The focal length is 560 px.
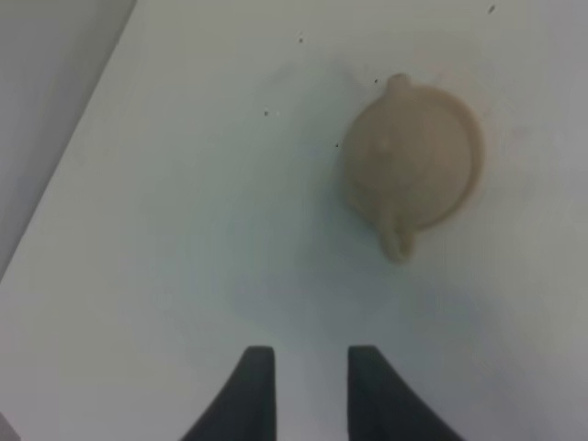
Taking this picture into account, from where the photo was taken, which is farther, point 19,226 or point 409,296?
point 19,226

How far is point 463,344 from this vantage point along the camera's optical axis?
37.6 cm

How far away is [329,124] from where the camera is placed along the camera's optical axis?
0.433 m

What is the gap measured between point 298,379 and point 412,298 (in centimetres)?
10.8

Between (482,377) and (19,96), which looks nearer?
(482,377)

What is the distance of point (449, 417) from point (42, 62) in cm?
44.8

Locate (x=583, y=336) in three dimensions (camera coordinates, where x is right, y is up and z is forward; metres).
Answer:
(0.176, -0.071, 0.341)

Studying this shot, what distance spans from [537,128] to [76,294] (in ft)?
1.363

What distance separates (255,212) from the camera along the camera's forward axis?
459 millimetres

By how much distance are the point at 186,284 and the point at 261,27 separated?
0.225 m

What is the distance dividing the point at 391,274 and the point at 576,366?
12.8cm

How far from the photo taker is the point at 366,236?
0.412 meters

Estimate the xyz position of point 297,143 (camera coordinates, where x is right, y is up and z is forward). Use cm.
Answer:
(0.4, 6.0, 44.7)

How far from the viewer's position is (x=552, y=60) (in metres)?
0.360

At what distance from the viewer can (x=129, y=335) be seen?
49.9 centimetres

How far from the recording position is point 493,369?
36.3 centimetres

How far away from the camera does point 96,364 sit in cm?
51.5

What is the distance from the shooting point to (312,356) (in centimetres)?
42.4

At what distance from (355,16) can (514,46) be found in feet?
0.400

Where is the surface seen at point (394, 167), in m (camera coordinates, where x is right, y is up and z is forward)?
(0.069, 0.035, 0.380)
